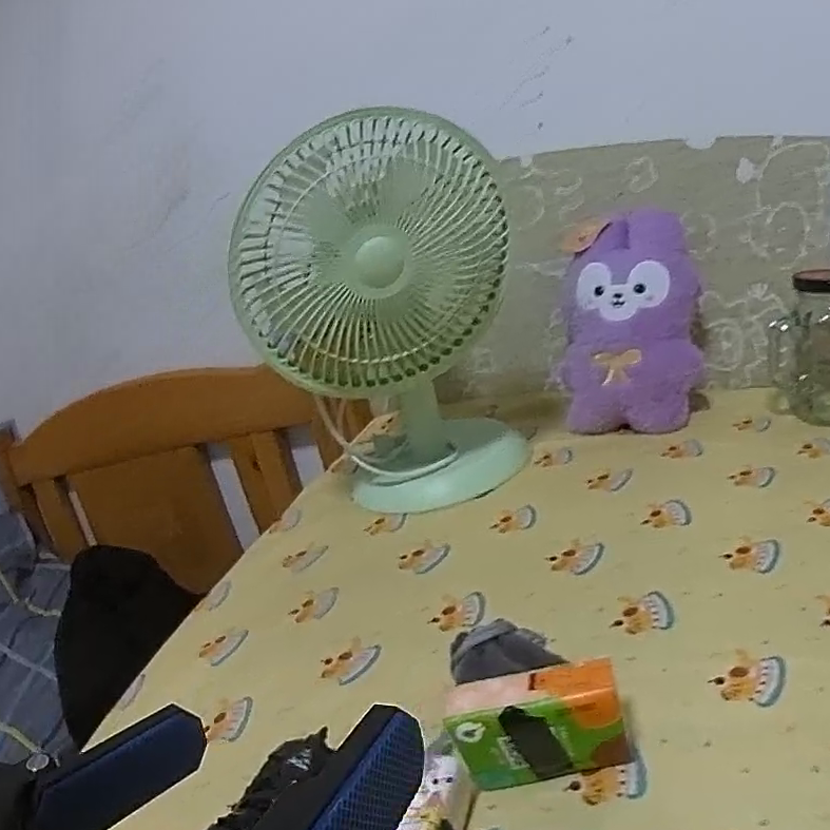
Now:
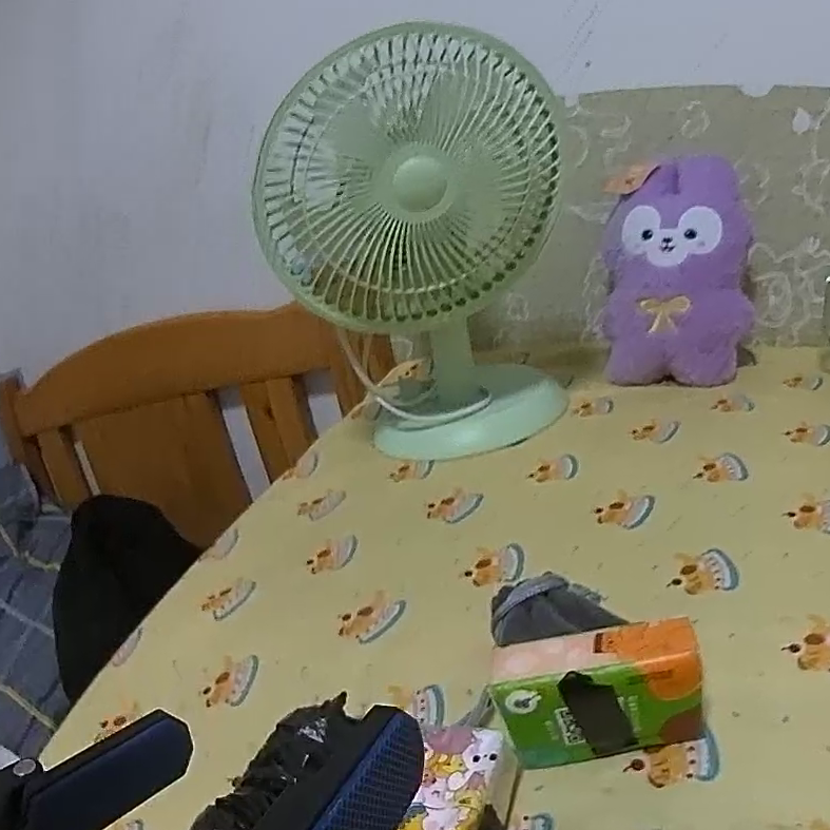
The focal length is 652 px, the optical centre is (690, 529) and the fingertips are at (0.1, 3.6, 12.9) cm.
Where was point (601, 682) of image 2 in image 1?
[534, 715]
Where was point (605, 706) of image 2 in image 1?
[540, 735]
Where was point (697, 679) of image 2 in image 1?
[617, 711]
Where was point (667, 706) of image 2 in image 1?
[593, 734]
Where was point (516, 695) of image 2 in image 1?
[464, 727]
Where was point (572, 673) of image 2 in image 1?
[509, 707]
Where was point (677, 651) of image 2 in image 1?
[598, 687]
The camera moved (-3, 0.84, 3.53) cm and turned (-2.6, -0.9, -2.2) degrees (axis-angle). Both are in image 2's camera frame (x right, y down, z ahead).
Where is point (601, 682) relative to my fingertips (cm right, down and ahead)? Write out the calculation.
Same point in image 1: (534, 715)
Lens distortion: too large to triangulate
Depth ~ 20.9 cm
Right of the camera = (x - centre x) * depth / focal length = (601 - 690) * 20.9 / 652 = -2.9 cm
Down from the camera = (y - centre y) * depth / focal length = (682 - 529) * 20.9 / 652 = 4.9 cm
Offset = (right, down, depth) - fingertips = (-2.9, 4.9, 20.9) - (0.1, 3.6, 12.9) = (-3.0, 1.3, 8.0) cm
Between the fingers? no
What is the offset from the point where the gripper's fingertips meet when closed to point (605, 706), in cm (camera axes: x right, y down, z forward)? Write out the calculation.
Same point in image 1: (540, 735)
Lens distortion: too large to triangulate
Depth ~ 21.6 cm
Right of the camera ~ -2.9 cm
Down from the camera ~ 6.0 cm
Offset = (right, down, depth) - fingertips = (-2.9, 6.0, 21.6) - (0.1, 3.6, 12.9) = (-3.0, 2.4, 8.7) cm
Between the fingers? no
